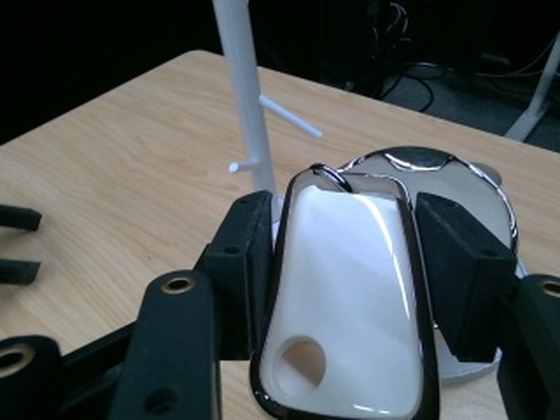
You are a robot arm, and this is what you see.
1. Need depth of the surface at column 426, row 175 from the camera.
Approx. 24 centimetres.
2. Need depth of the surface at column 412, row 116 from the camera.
Approx. 48 centimetres.
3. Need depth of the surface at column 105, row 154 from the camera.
Approx. 50 centimetres.
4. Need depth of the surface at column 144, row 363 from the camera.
Approx. 5 centimetres.
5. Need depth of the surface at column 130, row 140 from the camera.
Approx. 52 centimetres.
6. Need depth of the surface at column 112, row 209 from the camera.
Approx. 43 centimetres.
